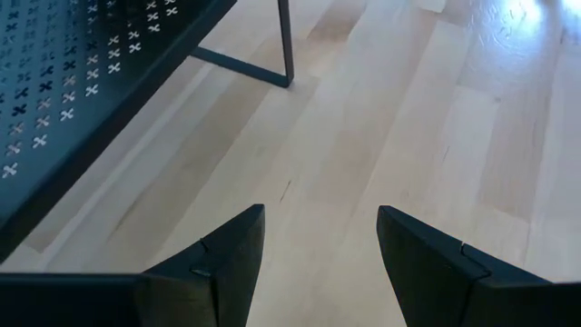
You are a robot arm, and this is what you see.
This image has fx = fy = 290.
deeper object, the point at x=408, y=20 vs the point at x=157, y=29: The point at x=408, y=20
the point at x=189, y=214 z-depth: 27 centimeters
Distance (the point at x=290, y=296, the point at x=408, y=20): 36 centimeters
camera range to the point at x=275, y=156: 30 centimeters
